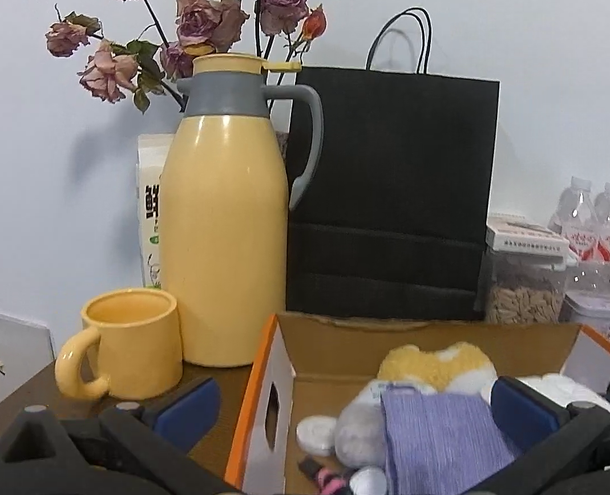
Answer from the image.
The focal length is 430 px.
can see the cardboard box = Yes.
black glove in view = No.
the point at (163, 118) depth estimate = 0.647m.
